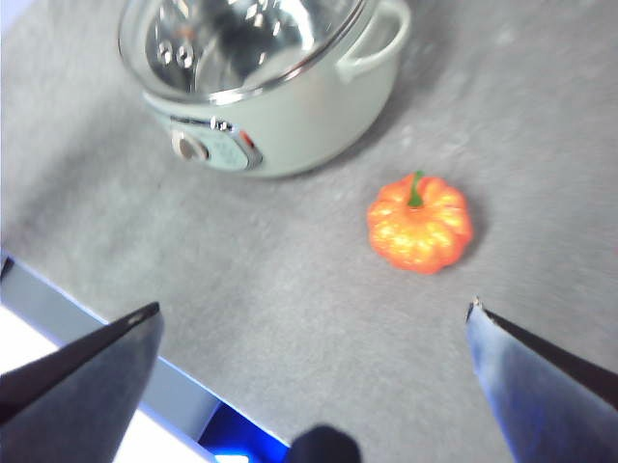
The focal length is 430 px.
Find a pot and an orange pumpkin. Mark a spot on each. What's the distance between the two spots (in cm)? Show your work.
Pot: at (263, 87), depth ≈ 32.4 cm
Orange pumpkin: at (419, 224), depth ≈ 33.6 cm
Gap in the image plane ≈ 15.7 cm
Depth gap = 33.6 - 32.4 = 1.2 cm
Distance = √(gap in the image plane² + depth gap²) = √(15.7² + 1.2²) = 15.7 cm
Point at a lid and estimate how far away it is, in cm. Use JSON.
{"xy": [217, 52], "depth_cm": 48.6}
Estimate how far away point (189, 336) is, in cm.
41.2
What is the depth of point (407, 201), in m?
0.344
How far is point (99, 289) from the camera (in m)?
0.462
